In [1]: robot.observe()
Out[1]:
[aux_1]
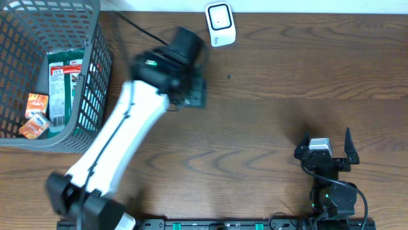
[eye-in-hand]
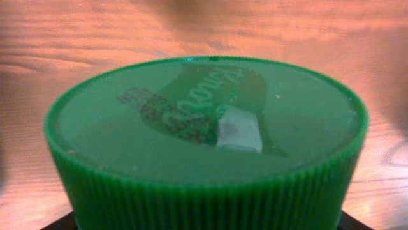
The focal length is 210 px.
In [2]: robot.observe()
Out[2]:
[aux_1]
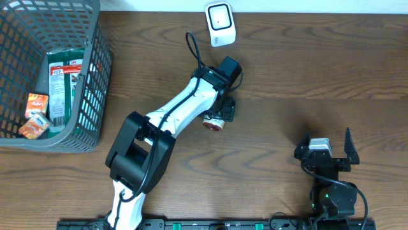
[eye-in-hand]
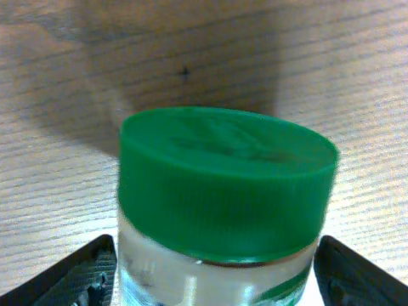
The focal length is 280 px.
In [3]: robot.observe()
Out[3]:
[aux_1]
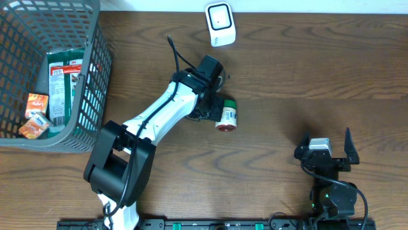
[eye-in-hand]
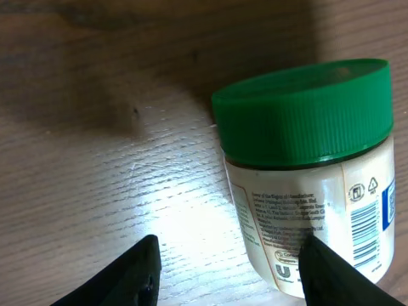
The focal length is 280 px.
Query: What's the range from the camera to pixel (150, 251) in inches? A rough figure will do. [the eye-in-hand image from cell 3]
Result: 4 in
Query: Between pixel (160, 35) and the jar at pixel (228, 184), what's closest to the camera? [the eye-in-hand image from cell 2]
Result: the jar at pixel (228, 184)
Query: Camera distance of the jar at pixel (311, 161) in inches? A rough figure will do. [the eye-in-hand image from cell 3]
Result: 3 in
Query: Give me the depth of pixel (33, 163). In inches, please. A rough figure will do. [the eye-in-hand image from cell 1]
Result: 12 in
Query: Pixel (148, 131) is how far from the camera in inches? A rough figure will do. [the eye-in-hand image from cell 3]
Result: 5 in
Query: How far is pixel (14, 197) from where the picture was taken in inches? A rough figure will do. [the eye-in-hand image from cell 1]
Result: 12 in
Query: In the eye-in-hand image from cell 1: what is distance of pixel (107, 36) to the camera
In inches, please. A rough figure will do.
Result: 11 in
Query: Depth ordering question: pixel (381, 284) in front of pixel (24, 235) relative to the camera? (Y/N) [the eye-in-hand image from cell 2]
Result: Y
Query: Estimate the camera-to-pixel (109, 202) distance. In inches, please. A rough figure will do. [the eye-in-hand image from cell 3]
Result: 6 in
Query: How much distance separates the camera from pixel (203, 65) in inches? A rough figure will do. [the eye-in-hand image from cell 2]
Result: 4 in
